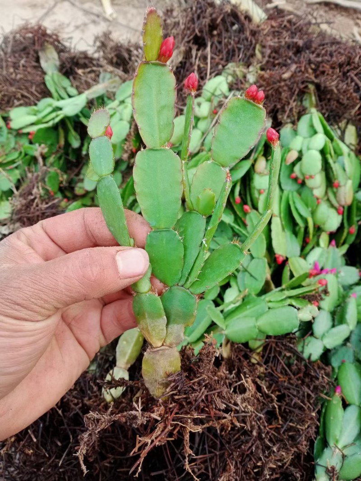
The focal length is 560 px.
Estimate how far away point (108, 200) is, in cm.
26.1
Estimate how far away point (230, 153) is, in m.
0.252
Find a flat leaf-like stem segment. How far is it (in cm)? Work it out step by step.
Location: (154, 103)
Opposite edges: (153, 62), (156, 146)
Span in the image = √((156 - 153)² + (146 - 62)²) = 84 px
True span ≈ 3.7 cm
Distance = focal length · true span / span in the image = 560 · 3.7 / 84 = 24.7 cm
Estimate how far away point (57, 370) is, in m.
0.308
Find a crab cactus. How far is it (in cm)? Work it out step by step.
Location: (166, 201)
Opposite edges: (155, 11), (160, 394)
Span in the image = √((160 - 155)² + (394 - 11)²) = 383 px
True span ≈ 17.8 cm
Distance = focal length · true span / span in the image = 560 · 17.8 / 383 = 26.0 cm
